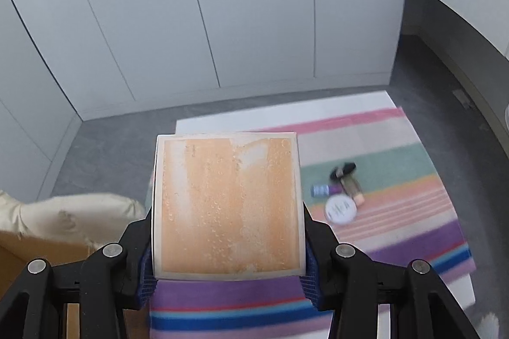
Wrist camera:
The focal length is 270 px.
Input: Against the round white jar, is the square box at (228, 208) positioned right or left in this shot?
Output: Left.
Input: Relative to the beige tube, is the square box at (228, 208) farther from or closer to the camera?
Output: Closer.
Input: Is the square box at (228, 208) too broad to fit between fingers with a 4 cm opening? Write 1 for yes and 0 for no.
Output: 1
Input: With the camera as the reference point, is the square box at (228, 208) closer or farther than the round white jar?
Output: Closer.
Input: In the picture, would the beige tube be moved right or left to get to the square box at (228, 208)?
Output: Left.
